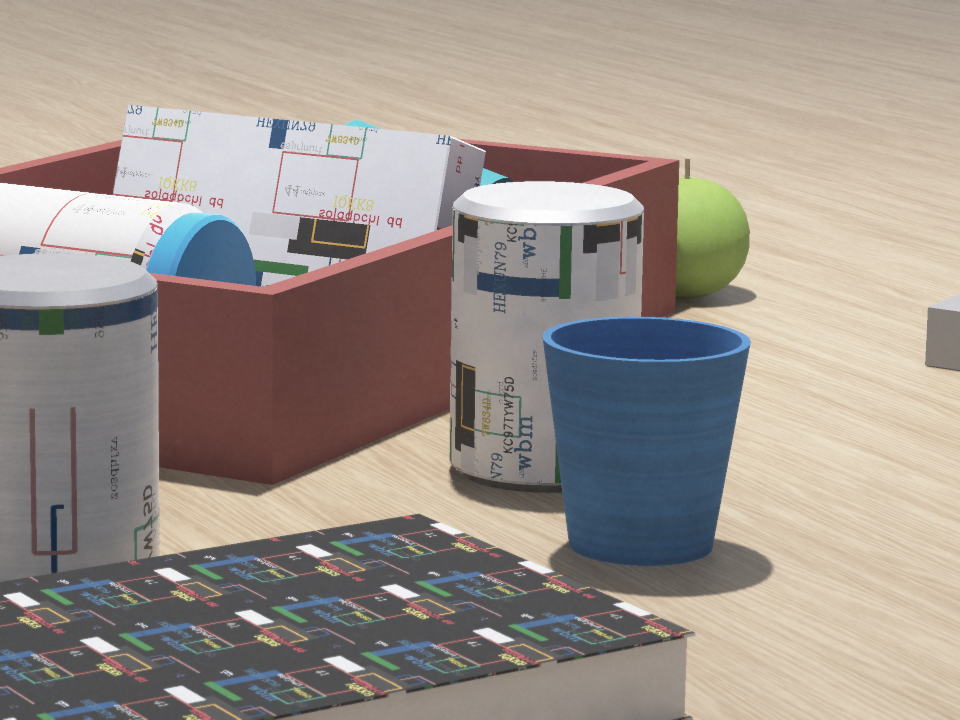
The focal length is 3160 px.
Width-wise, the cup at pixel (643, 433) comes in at 62 millimetres.
